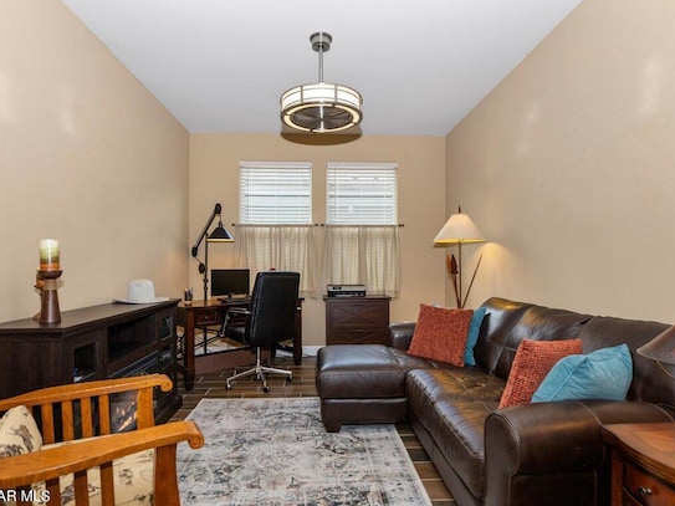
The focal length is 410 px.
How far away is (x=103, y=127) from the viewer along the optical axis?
116 inches

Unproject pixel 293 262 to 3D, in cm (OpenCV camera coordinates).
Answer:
(-55, 12, 505)

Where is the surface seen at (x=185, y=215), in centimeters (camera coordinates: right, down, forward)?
(-185, -45, 488)

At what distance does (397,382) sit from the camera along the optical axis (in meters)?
2.72

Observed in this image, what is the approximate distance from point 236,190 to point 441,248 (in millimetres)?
2701

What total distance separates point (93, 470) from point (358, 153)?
4475 mm

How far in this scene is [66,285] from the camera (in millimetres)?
2461

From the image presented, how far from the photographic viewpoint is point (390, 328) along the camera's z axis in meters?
3.54

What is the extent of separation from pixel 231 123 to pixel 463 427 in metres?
4.09

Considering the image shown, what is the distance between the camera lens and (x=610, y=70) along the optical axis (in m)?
2.34

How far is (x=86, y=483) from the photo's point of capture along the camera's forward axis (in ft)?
3.31

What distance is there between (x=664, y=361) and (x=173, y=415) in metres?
3.05

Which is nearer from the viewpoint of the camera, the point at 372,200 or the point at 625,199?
the point at 625,199

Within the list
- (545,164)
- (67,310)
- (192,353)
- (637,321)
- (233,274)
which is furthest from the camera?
(233,274)

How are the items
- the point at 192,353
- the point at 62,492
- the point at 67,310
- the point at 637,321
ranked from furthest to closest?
the point at 192,353, the point at 67,310, the point at 637,321, the point at 62,492

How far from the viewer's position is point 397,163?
17.2 ft

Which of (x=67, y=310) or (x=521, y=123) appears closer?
(x=67, y=310)

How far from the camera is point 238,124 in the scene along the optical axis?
15.6ft

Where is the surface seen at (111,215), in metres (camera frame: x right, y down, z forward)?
(-1.72, -0.28, 3.04)

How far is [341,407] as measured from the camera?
2731 mm

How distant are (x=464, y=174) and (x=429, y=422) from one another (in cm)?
317

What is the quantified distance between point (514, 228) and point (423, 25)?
1756 mm

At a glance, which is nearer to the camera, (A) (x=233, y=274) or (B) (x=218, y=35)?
(B) (x=218, y=35)
